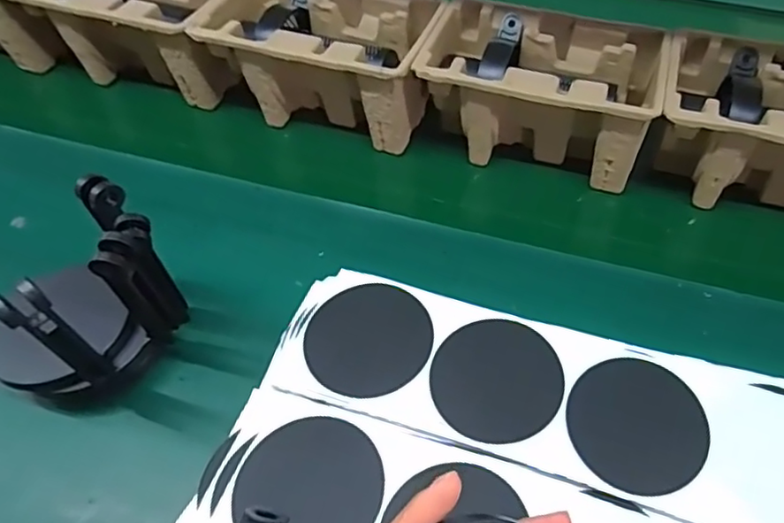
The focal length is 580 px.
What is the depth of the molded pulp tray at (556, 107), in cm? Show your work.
Opposite edges: (411, 68), (663, 109)
Real span ≈ 25.7 cm
Apparent span = √((663 - 411)² + (109 - 68)²) = 255 px
Depth = focal length · real span / apparent span = 580 · 25.7 / 255 = 58.5 cm
